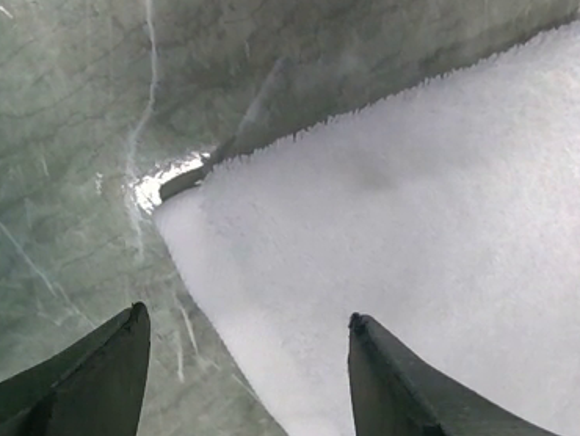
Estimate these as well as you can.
Q: Checking: how far is the white towel near <510, 201> from my camera right now?
A: about 20.1cm
Q: Depth estimate for the surface at <458, 301>, please.
A: about 21.8cm
Q: The surface at <287, 385> is further than the surface at <370, 137> by how much?
A: about 3.5cm
